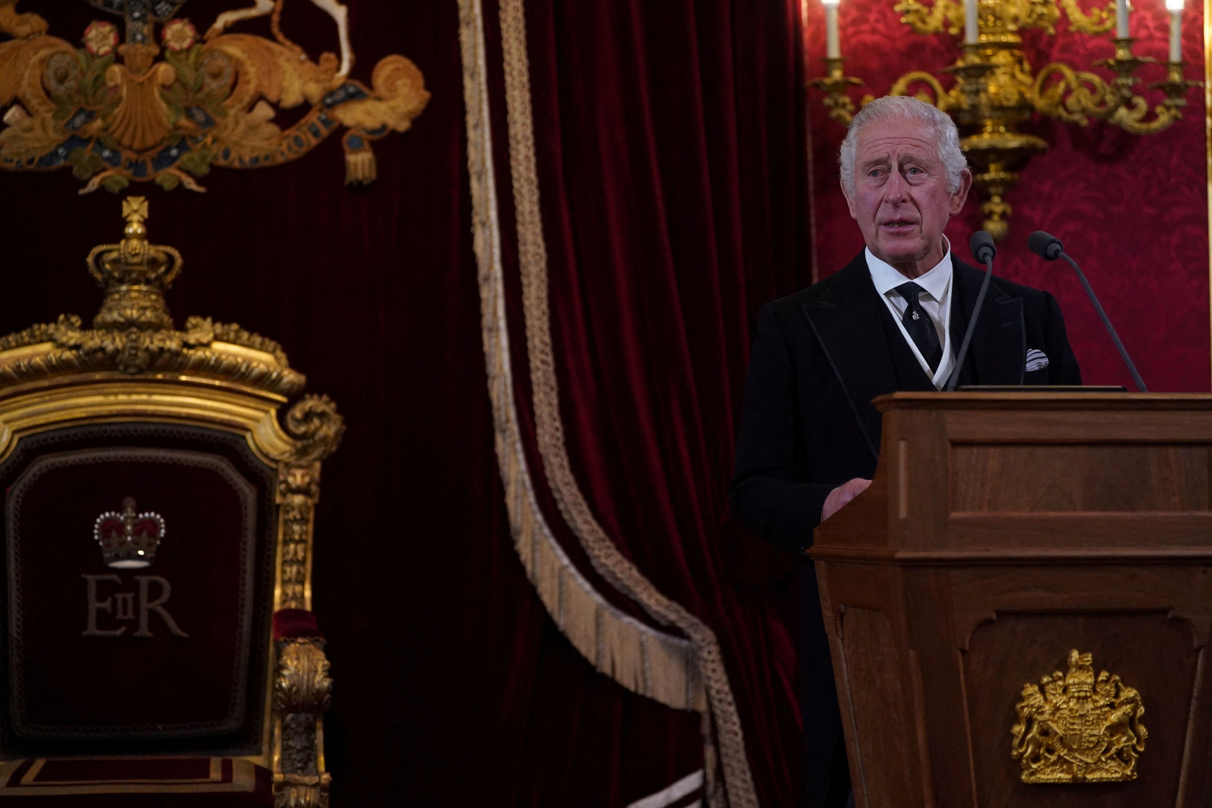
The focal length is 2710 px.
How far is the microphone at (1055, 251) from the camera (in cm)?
328.3
